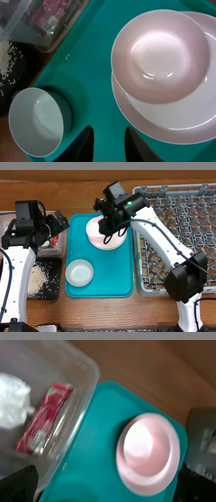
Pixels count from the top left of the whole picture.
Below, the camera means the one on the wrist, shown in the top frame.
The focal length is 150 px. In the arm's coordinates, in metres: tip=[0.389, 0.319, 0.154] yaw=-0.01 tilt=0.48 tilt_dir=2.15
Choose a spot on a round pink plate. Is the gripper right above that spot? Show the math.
Round pink plate: pixel (208, 108)
Going straight down, the gripper lands at: (134, 98)
Gap right in the picture ≈ 0.107 m
Gap up in the picture ≈ -0.008 m
Picture right, in the arm's axes = (cos(yaw), sin(yaw)) = (cos(-0.01), sin(-0.01)) = (1.000, -0.010)
Picture up, in the arm's axes = (-sin(yaw), cos(yaw)) = (0.010, 1.000)
Move = gap right × picture right + gap up × picture up = 0.107 × (1.000, -0.010) + (-0.008) × (0.010, 1.000) = (0.107, -0.009) m
Target = tip + move = (0.389, 0.319) + (0.107, -0.009) = (0.496, 0.310) m
Distance to move = √(0.107² + (-0.009)²) = 0.107 m
Lined up (within 0.02 m)? 0.107 ≥ 0.02, so no
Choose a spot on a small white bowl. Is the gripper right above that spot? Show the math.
Small white bowl: pixel (33, 119)
Going straight down, the gripper lands at: (134, 98)
Gap right in the picture ≈ -0.205 m
Gap up in the picture ≈ -0.052 m
Picture right, in the arm's axes = (cos(yaw), sin(yaw)) = (cos(-0.01), sin(-0.01)) = (1.000, -0.010)
Picture up, in the arm's axes = (-sin(yaw), cos(yaw)) = (0.010, 1.000)
Move = gap right × picture right + gap up × picture up = -0.205 × (1.000, -0.010) + (-0.052) × (0.010, 1.000) = (-0.206, -0.050) m
Target = tip + move = (0.389, 0.319) + (-0.206, -0.050) = (0.183, 0.269) m
Distance to move = √((-0.206)² + (-0.050)²) = 0.212 m
Lined up (within 0.02 m)? 0.212 ≥ 0.02, so no
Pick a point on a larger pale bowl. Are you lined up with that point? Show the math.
Larger pale bowl: pixel (159, 54)
Going straight down, the gripper lands at: (134, 98)
Gap right in the picture ≈ 0.038 m
Gap up in the picture ≈ 0.071 m
Picture right, in the arm's axes = (cos(yaw), sin(yaw)) = (cos(-0.01), sin(-0.01)) = (1.000, -0.010)
Picture up, in the arm's axes = (-sin(yaw), cos(yaw)) = (0.010, 1.000)
Move = gap right × picture right + gap up × picture up = 0.038 × (1.000, -0.010) + 0.071 × (0.010, 1.000) = (0.039, 0.071) m
Target = tip + move = (0.389, 0.319) + (0.039, 0.071) = (0.428, 0.390) m
Distance to move = √(0.039² + 0.071²) = 0.081 m
Lined up (within 0.02 m)? 0.081 ≥ 0.02, so no
